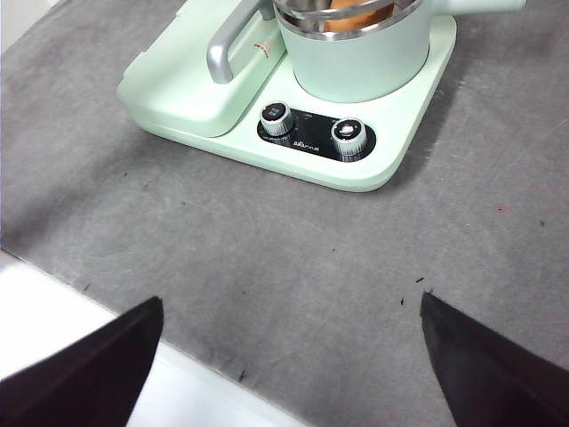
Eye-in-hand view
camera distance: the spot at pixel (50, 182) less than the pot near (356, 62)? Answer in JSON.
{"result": false}
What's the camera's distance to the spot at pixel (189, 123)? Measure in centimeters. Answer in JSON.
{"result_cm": 44.8}
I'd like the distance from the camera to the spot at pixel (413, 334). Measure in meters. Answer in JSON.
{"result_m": 0.350}
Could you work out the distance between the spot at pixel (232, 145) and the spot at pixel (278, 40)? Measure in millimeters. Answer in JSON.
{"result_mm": 145}
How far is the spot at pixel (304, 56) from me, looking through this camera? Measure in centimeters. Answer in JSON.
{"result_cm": 40.6}
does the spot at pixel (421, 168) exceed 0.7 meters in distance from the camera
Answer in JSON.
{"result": false}
